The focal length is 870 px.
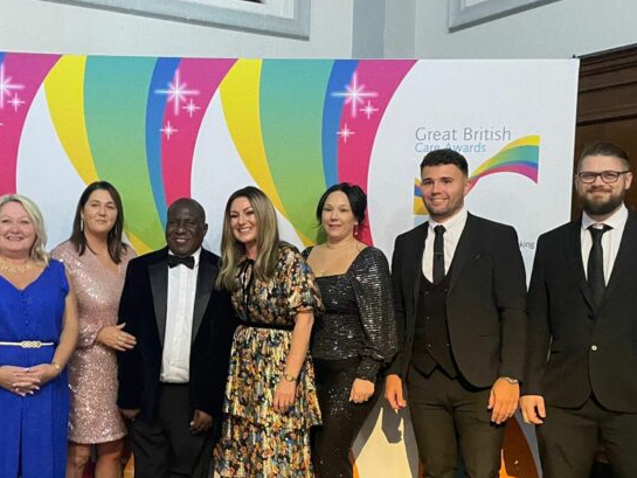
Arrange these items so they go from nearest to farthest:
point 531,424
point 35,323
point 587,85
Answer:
point 35,323
point 531,424
point 587,85

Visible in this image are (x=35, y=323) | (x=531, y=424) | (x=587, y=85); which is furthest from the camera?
(x=587, y=85)

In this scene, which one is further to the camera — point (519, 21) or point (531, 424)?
point (519, 21)

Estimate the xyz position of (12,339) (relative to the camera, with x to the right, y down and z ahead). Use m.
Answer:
(-1.15, 0.38, 3.18)

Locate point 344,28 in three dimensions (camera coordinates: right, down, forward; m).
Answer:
(0.18, -1.58, 6.72)

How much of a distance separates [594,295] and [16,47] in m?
3.85

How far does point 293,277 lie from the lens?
344 centimetres

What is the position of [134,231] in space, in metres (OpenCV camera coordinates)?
(-0.85, -0.03, 4.01)

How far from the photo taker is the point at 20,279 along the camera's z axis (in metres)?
3.21

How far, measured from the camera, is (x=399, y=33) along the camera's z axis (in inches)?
265

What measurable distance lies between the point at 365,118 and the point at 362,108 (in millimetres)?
49

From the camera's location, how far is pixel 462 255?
3470 mm

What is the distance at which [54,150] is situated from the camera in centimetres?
396

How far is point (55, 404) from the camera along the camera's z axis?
10.7ft

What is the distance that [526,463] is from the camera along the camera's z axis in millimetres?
4002

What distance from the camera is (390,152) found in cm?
404

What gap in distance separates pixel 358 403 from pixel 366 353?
0.72 ft

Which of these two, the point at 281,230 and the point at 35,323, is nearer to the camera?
the point at 35,323

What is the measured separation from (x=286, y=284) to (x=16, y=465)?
1.24 metres

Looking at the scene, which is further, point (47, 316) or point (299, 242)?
point (299, 242)

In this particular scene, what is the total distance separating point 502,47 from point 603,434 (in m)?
3.30

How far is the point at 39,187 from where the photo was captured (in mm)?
3950

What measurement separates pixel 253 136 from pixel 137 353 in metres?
1.16
